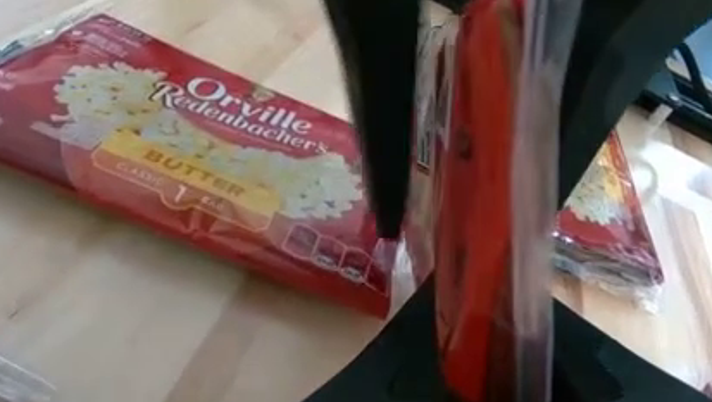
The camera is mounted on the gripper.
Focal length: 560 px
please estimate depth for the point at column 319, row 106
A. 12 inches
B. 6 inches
A. 12 inches

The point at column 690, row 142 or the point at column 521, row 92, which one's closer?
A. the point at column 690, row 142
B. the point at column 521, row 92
B. the point at column 521, row 92

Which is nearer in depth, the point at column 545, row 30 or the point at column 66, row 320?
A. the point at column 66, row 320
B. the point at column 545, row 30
B. the point at column 545, row 30

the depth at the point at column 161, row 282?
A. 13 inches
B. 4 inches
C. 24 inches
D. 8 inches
D. 8 inches

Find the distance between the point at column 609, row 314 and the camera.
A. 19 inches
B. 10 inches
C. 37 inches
B. 10 inches

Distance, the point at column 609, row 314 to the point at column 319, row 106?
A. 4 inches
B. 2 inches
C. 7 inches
C. 7 inches

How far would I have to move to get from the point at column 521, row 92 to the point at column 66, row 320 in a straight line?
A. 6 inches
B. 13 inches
A. 6 inches

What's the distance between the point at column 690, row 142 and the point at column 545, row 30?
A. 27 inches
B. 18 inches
B. 18 inches

